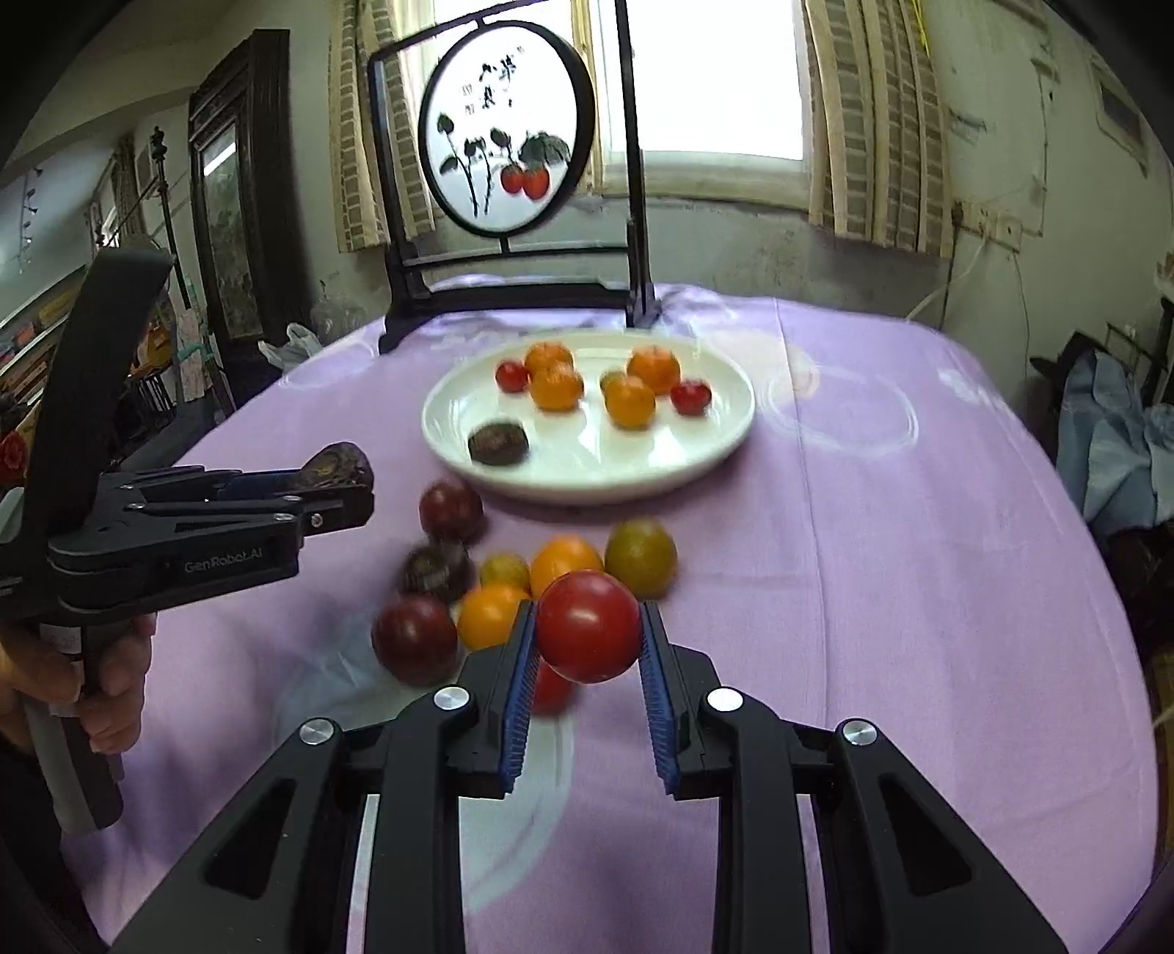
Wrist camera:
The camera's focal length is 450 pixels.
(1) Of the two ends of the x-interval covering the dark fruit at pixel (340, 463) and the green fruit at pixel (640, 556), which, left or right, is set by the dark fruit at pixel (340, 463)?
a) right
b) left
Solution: b
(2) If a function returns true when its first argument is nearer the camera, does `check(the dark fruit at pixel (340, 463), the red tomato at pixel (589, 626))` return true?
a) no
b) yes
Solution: a
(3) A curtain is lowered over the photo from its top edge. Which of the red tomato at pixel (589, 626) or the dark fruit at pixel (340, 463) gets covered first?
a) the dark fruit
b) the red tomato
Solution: a
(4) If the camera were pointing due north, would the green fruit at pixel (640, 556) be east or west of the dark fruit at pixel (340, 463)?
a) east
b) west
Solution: a
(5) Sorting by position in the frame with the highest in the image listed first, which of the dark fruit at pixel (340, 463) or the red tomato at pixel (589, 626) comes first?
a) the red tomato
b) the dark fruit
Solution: b
